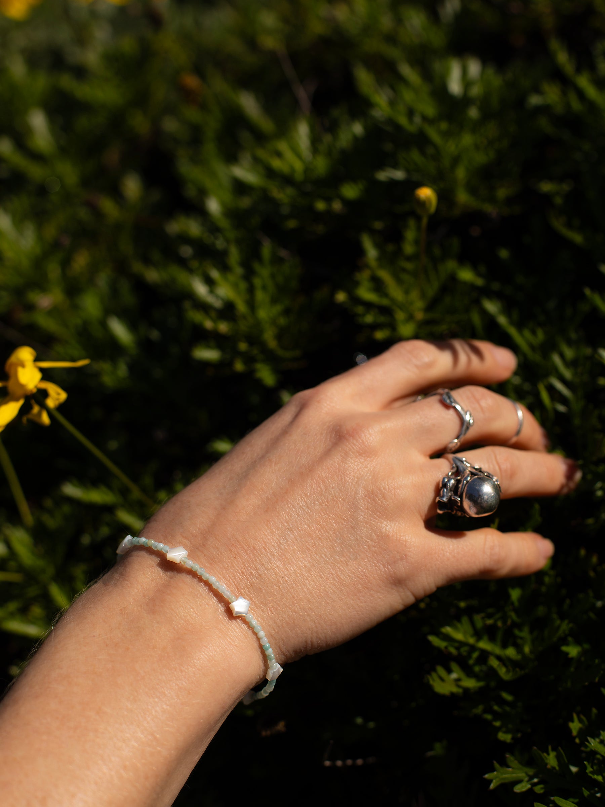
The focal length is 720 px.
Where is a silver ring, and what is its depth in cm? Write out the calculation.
Location: (469, 491)
Edge pixels: (440, 486), (499, 496)
Size in pixels = √((499 - 440)² + (496 - 486)²) = 60 px
Actual size ≈ 1.8 cm
Depth = focal length · actual size / size in pixels = 720 · 1.8 / 60 = 21.6 cm
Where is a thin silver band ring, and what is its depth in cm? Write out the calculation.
Location: (460, 412)
Edge pixels: (444, 389), (459, 445)
Size in pixels = √((459 - 444)² + (445 - 389)²) = 58 px
Actual size ≈ 1.8 cm
Depth = focal length · actual size / size in pixels = 720 · 1.8 / 58 = 22.3 cm
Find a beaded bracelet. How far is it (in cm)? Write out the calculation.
Location: (233, 604)
Edge pixels: (130, 535), (278, 674)
Size in pixels = √((278 - 130)² + (674 - 535)²) = 203 px
Actual size ≈ 5.7 cm
Depth = focal length · actual size / size in pixels = 720 · 5.7 / 203 = 20.2 cm
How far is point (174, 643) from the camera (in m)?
0.19
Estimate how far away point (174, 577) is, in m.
0.21
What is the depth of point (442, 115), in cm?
29.5
